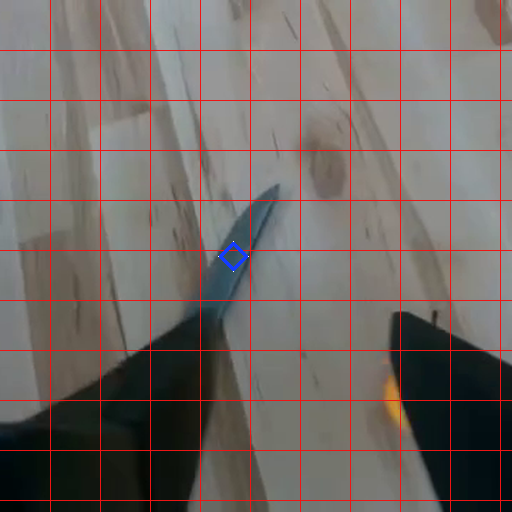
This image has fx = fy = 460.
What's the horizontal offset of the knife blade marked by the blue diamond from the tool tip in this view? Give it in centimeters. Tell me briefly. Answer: Probably 2.5 centimeters left.
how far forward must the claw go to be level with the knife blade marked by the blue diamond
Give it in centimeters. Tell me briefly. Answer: 10.2 centimeters forward.
